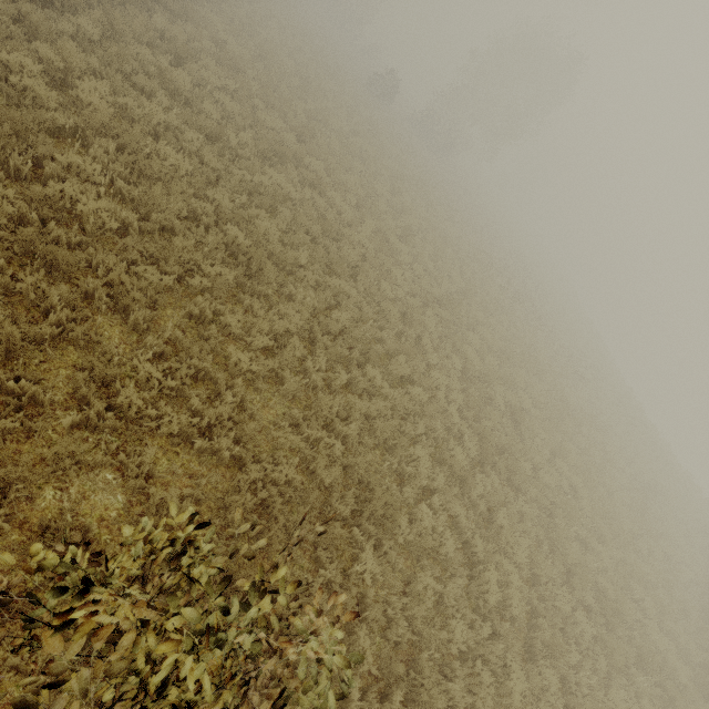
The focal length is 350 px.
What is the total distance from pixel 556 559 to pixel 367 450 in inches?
235

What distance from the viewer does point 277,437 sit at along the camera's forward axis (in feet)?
17.7

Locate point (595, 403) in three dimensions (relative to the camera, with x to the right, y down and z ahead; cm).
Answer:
(1399, 286, 2058)

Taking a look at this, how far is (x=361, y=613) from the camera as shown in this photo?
5023 millimetres

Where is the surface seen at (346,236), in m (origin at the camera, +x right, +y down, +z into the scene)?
(-0.26, -3.70, 11.12)

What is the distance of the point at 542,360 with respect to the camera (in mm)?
18062

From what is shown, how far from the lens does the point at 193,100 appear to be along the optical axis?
10.1 m

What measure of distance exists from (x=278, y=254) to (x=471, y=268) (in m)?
13.2

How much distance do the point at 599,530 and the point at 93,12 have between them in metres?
20.1

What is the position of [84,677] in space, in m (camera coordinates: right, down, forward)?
(-1.27, 1.52, 1.67)

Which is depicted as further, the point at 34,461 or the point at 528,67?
the point at 528,67

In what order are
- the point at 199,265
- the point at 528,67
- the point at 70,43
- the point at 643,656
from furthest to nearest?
the point at 528,67
the point at 643,656
the point at 70,43
the point at 199,265

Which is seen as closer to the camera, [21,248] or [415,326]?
[21,248]

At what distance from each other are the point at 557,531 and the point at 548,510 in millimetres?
1191

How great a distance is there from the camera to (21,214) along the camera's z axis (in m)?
4.86

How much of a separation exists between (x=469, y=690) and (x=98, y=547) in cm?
577

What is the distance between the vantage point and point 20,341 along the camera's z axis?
3912 mm

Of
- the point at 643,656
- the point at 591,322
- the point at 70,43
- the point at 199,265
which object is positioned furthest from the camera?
the point at 591,322

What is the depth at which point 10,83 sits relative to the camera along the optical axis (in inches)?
240

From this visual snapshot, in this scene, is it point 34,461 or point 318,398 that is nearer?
point 34,461

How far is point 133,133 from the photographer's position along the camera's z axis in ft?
22.9

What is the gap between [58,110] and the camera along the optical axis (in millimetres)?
6137
